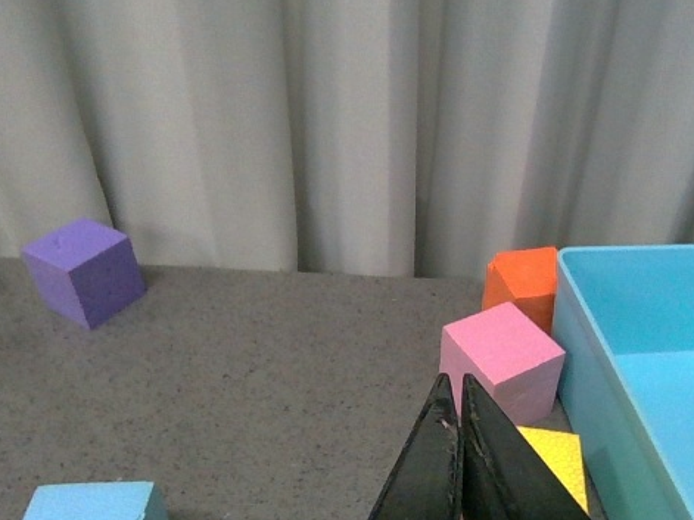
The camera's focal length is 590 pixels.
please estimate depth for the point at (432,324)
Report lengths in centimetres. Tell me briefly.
48.9 centimetres.
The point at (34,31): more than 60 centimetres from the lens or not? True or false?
False.
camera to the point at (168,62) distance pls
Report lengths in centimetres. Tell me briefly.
46.0 centimetres.
